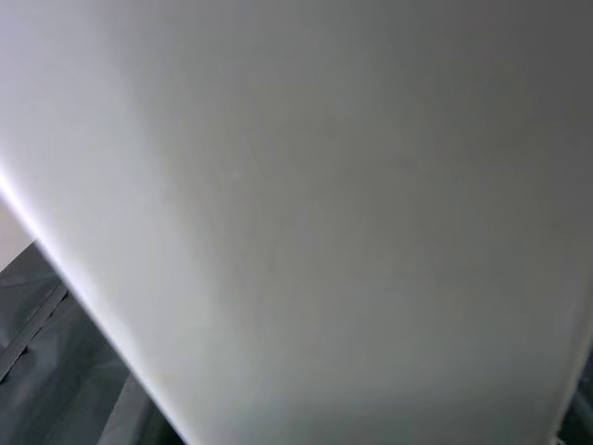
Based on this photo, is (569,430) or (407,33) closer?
(407,33)

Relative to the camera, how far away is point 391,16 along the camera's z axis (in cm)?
3.7

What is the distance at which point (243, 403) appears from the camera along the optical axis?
66 millimetres

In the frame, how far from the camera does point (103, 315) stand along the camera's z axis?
2.36 inches

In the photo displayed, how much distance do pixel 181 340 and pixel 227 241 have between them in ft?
0.07

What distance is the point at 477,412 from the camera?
64 mm

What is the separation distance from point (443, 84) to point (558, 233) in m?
0.03

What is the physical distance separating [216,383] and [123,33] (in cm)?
5.4

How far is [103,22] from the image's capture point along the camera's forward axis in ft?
0.13

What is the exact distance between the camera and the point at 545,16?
0.03 meters

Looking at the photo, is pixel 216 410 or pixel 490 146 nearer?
pixel 490 146

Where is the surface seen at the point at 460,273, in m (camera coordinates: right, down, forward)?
(0.023, 0.007, 0.052)

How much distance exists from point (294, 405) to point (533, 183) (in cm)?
5.2

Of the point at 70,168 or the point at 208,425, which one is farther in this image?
the point at 208,425

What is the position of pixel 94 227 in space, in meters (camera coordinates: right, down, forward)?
(-0.029, 0.001, 0.052)

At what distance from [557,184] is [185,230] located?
47 millimetres

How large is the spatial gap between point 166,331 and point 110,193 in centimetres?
2.4

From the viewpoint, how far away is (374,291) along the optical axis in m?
0.05

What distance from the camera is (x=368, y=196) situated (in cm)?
4.7

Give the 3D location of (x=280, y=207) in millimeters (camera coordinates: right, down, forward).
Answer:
(-2, -2, 49)

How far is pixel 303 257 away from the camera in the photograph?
52mm
